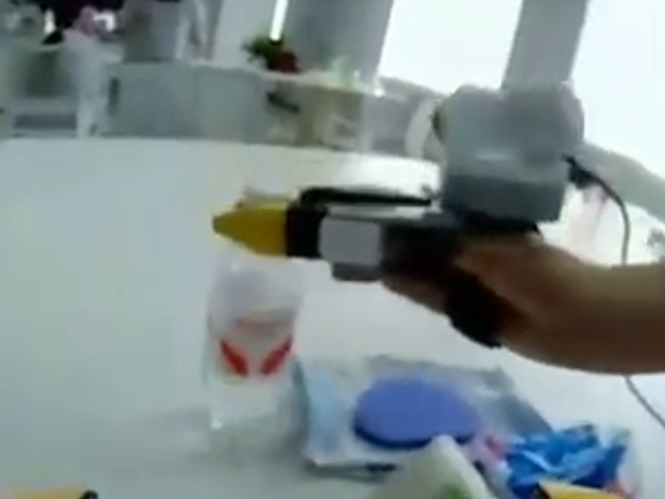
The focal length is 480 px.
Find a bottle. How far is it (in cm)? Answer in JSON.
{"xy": [259, 291], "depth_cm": 26.9}
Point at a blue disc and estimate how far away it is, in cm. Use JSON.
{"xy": [403, 412], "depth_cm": 37.1}
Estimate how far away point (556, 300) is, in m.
0.218
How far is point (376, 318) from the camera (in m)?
0.518
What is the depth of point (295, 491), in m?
0.302
